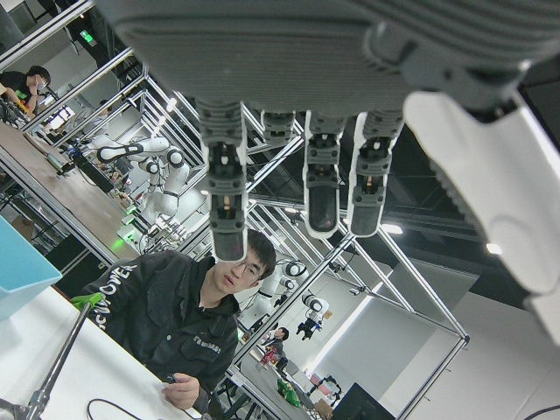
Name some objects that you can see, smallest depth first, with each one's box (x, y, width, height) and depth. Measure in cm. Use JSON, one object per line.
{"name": "light blue plastic bin", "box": [0, 217, 62, 103], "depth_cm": 67.9}
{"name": "green clamp", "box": [70, 292, 33, 19], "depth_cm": 108.4}

